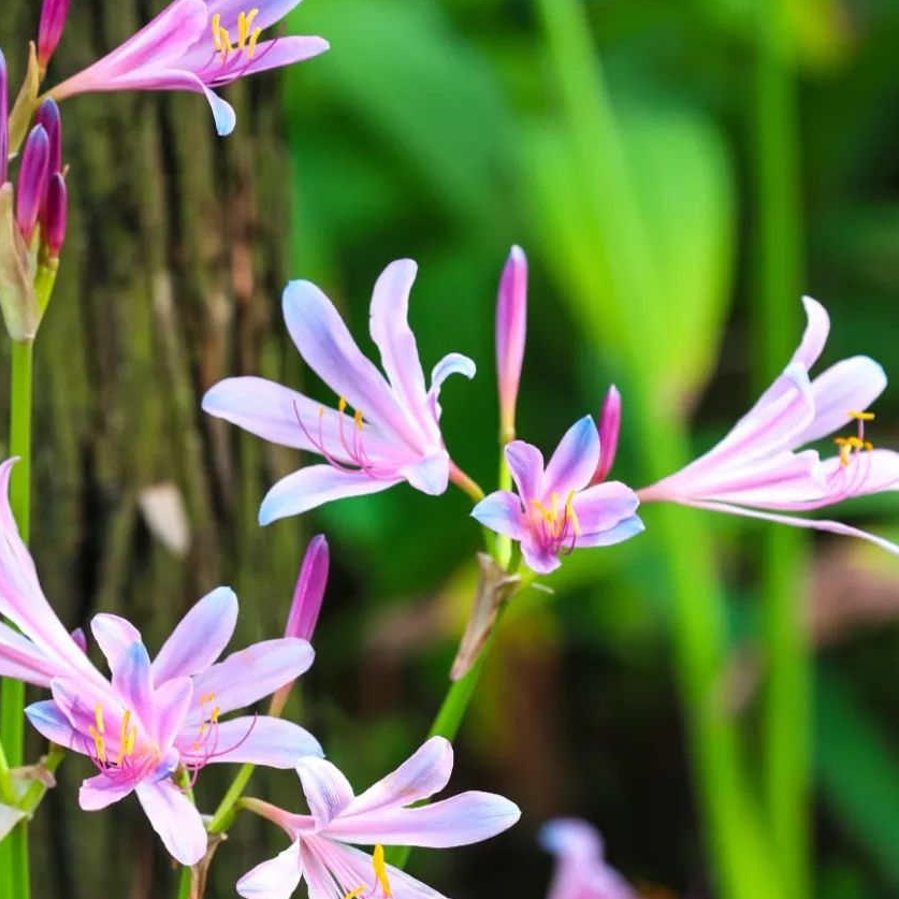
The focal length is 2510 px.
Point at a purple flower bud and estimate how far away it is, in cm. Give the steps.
Location: (510, 335)
Endpoints: (505, 439), (517, 246)
Size in the image = √((517 - 505)² + (439 - 246)²) = 193 px
Actual size ≈ 5.5 cm
Distance = focal length × actual size / size in the image = 2510 × 5.5 / 193 = 71.5 cm
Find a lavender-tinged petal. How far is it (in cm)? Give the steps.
Location: (432, 823)
Endpoints: (329, 832), (520, 813)
Size in the image = √((520 - 329)² + (832 - 813)²) = 192 px
Actual size ≈ 5.0 cm
Distance = focal length × actual size / size in the image = 2510 × 5.0 / 192 = 65.4 cm
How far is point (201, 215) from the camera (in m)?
1.06
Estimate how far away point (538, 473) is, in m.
0.66
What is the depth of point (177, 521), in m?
1.05
